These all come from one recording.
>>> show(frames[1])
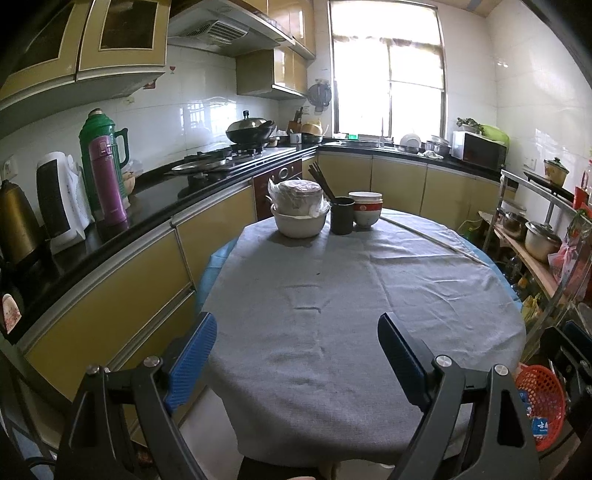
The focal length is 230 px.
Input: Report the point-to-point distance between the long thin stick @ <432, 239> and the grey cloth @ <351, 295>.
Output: 0.421 m
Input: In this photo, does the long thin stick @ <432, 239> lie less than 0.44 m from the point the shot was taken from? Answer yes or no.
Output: no
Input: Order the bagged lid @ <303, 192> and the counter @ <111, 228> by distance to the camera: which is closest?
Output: the counter
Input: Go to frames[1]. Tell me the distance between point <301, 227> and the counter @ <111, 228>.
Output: 0.521 m
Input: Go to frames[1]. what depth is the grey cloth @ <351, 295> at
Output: 0.469 m
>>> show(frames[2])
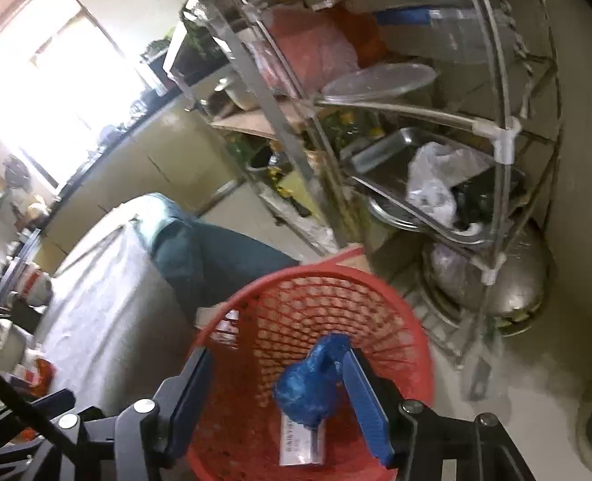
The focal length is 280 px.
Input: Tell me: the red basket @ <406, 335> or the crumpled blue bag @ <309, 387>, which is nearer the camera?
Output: the red basket
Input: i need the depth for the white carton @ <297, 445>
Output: 0.241 m
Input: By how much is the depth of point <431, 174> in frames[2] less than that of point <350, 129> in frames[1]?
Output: 1.637 m
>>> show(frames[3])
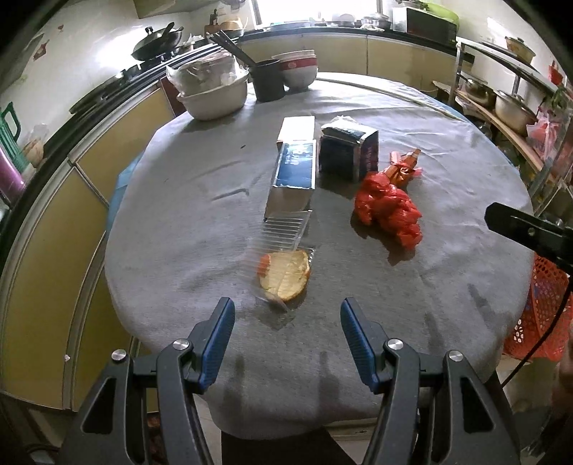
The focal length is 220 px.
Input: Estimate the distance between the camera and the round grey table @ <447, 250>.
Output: 0.196 m
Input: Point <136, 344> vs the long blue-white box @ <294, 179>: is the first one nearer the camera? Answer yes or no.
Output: no
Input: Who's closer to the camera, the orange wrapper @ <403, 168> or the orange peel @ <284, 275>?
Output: the orange peel
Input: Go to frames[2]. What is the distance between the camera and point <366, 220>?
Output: 0.621 m
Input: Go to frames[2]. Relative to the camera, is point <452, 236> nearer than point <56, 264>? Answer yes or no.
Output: yes
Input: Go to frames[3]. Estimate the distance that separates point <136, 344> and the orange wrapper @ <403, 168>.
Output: 0.772 m
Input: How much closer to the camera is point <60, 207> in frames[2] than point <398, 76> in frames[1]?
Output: 0.269 m
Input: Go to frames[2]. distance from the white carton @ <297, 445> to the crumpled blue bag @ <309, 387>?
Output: 0.076 m
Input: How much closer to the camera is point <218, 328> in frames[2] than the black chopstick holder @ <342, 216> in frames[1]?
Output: 0.397 m
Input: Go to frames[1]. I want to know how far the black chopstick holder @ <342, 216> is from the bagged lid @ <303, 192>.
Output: 0.148 m
